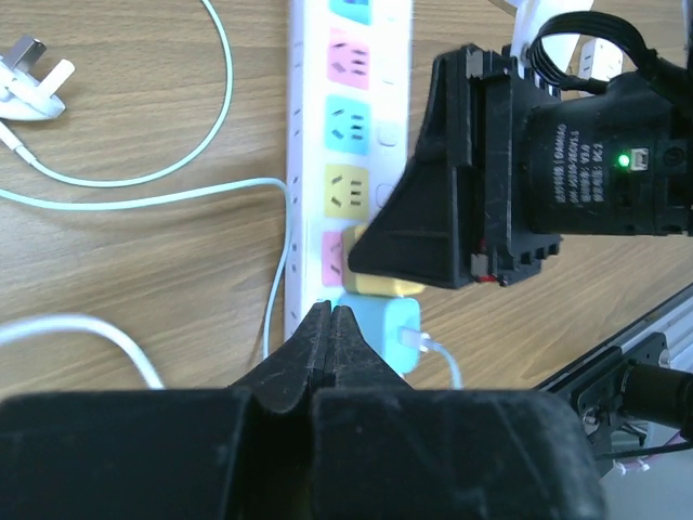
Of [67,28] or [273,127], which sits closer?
[67,28]

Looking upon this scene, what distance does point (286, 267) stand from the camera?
0.898 feet

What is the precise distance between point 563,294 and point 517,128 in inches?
12.61

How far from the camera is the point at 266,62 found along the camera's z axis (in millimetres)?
268

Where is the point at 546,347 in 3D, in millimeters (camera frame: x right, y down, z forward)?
(196, 81, 421)

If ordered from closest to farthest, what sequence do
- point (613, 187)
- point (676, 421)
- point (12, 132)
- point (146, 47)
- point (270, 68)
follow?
point (613, 187), point (12, 132), point (146, 47), point (270, 68), point (676, 421)

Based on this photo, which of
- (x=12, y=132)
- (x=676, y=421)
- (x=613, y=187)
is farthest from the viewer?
(x=676, y=421)

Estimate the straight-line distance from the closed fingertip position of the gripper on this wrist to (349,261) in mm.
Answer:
96

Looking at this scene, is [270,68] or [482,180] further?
[270,68]

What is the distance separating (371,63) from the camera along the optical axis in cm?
27.8

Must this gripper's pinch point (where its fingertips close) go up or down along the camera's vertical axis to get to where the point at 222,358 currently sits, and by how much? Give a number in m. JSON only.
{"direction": "down", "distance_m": 0.039}

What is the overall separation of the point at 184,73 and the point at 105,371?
0.172m

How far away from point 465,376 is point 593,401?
0.647 feet

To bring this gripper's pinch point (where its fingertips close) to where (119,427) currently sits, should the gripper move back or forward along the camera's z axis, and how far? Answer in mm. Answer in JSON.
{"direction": "back", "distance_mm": 117}

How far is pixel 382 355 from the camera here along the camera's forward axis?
227mm

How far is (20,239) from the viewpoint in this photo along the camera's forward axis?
0.204 metres

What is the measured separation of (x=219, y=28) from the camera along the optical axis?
0.252 m

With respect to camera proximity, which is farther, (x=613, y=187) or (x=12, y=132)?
(x=12, y=132)

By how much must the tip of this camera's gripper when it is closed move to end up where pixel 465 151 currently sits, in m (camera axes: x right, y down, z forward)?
(0.053, -0.063, 0.023)

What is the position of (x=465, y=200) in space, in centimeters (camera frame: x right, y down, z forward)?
(5.0, -2.8, 18.2)

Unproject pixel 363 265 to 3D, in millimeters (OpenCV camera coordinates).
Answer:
(8, 0, 236)

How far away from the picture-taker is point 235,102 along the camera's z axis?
0.847ft

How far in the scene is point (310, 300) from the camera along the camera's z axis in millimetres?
254

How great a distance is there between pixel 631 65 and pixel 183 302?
56.3cm

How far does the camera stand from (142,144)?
9.11 inches

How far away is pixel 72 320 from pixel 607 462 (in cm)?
54.9

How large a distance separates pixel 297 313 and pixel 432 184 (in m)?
0.115
